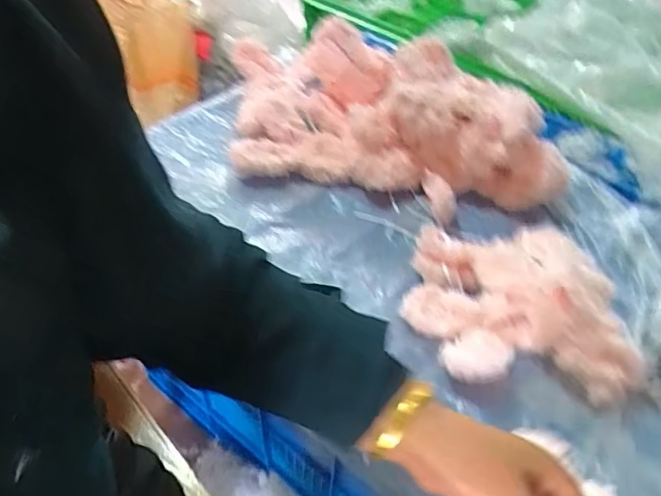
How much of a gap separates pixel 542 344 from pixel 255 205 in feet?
1.274

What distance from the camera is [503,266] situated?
1.924 ft

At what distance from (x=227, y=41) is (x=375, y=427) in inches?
37.60

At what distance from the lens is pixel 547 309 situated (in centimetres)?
54.5

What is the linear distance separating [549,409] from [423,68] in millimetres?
476

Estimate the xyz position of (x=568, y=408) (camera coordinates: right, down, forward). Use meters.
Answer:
(0.245, 0.165, 0.525)

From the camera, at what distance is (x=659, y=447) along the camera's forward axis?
1.600 feet

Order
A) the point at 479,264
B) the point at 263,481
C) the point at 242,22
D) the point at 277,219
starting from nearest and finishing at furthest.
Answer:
the point at 479,264 → the point at 277,219 → the point at 263,481 → the point at 242,22

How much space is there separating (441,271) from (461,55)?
0.530 meters

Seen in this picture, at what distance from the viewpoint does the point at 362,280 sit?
0.633 metres

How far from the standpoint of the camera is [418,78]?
73.2 cm

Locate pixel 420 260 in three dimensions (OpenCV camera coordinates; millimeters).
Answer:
(108, 15, 629)

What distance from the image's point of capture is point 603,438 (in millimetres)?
495

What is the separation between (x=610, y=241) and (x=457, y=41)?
0.492m

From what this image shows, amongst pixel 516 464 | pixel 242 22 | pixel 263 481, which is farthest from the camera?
pixel 242 22

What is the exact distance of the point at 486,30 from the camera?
1029 mm

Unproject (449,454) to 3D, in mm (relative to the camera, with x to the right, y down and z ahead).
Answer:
(75, 129, 322)

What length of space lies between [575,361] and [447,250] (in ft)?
0.619

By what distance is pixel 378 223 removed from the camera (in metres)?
0.704

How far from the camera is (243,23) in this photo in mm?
1001

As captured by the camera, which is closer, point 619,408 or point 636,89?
point 619,408

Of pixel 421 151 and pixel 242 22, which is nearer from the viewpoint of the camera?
pixel 421 151

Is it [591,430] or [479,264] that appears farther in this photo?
[479,264]
